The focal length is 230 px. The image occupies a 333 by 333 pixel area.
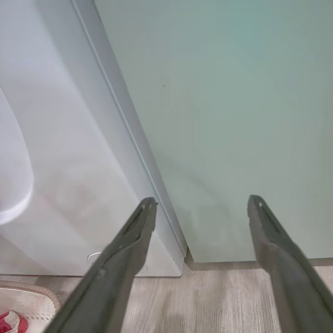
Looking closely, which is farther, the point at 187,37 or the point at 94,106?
the point at 94,106

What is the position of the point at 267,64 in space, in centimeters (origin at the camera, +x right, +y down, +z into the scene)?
(7.4, -7.5, 15.5)

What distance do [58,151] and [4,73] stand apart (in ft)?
0.27

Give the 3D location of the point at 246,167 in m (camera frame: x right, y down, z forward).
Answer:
(0.085, 0.002, 0.227)

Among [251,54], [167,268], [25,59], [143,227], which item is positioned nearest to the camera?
[143,227]

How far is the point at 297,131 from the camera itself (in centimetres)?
18.8

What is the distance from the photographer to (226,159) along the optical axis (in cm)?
22.4

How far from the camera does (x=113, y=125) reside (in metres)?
0.23

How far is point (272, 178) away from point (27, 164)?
29.0 centimetres

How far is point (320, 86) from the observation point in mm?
158

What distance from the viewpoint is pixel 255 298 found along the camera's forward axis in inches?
15.87

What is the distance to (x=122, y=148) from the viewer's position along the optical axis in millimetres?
245

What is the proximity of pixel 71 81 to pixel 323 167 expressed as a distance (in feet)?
0.82

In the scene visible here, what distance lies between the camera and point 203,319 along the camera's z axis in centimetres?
40.5

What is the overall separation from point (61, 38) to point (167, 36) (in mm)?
80

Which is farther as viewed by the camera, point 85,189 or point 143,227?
point 85,189

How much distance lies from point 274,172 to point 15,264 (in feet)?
1.83

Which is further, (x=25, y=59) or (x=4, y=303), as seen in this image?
(x=4, y=303)

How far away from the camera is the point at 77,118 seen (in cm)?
21.4

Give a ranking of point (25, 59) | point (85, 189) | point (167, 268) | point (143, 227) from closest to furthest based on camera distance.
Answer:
point (143, 227)
point (25, 59)
point (85, 189)
point (167, 268)

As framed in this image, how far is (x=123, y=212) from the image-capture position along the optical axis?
309 mm

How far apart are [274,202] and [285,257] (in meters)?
0.22

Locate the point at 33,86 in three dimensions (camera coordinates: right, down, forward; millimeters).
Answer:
(-108, -66, 198)
